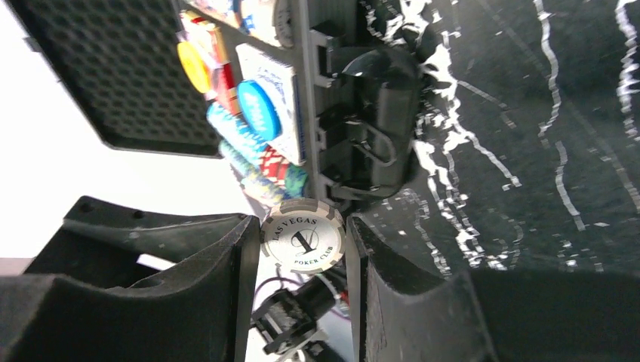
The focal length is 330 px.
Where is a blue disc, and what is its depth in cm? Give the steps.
Location: (259, 109)
Endpoints: (243, 80), (273, 139)
Span in the image = √((273 − 243)² + (139 − 80)²) = 66 px
Real span ≈ 4.9 cm
Distance from the camera = focal length × real span / span in the image = 330 × 4.9 / 66 = 24.5 cm
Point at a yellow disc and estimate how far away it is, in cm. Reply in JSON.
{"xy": [195, 66], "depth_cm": 31.6}
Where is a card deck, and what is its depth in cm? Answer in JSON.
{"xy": [278, 90], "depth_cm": 24.1}
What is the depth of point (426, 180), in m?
0.257
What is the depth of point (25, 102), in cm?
58.6
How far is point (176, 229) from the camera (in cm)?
19.3
